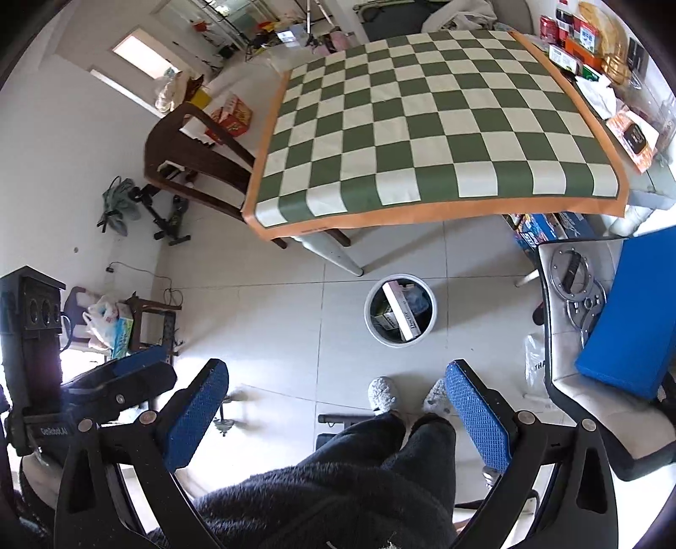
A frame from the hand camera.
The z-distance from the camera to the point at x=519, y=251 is 92.7 centimetres.
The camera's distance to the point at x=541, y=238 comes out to 70.6 centimetres.
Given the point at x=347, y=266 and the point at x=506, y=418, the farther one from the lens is the point at x=347, y=266.
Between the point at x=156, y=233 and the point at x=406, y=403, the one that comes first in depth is the point at x=406, y=403.
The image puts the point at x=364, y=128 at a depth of 49.7 centimetres.
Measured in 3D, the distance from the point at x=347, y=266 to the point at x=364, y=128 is 61.2 centimetres.
